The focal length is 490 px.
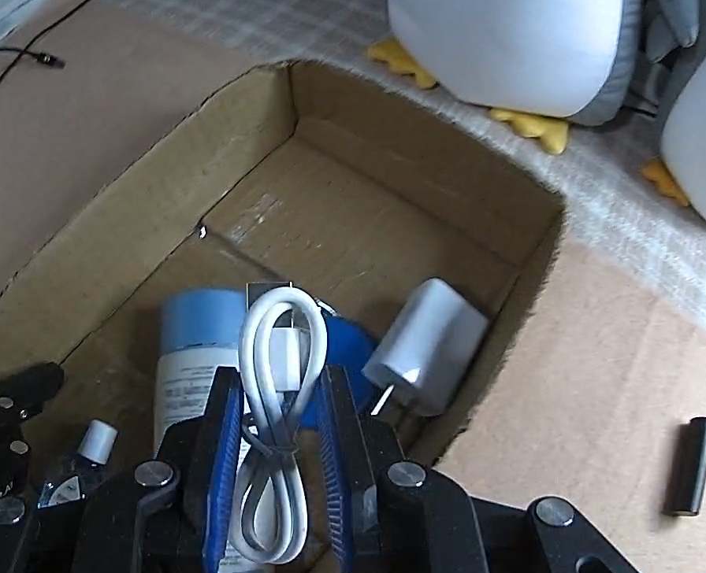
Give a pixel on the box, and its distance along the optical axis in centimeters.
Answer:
(435,134), 22.3 centimeters

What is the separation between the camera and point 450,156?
0.23m

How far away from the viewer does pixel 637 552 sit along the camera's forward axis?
188mm

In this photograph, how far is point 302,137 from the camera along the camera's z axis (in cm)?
27.9

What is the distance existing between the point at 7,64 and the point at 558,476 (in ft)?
1.68

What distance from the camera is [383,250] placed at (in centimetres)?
24.7

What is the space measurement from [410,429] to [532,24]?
22.0 cm

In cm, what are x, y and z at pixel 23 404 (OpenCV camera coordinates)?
(-13.4, 5.2, 16.4)

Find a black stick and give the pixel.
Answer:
(691, 465)

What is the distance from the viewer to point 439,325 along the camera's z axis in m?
0.20

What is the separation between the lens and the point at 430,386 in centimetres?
19.1

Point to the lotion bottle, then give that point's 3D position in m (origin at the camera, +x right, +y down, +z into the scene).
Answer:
(198,339), at (-0.063, 0.023, 0.194)

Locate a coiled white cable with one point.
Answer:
(277, 339)

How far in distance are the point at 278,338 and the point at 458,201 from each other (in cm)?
15.2

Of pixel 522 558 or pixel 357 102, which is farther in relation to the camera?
pixel 357 102

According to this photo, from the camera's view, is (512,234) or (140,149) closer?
(512,234)

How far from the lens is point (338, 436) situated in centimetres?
9.4

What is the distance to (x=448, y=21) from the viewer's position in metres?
0.26

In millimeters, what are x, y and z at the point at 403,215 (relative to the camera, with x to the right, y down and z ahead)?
(27, -38, 258)

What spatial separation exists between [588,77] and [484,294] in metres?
0.15

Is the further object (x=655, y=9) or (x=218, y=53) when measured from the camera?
(x=218, y=53)
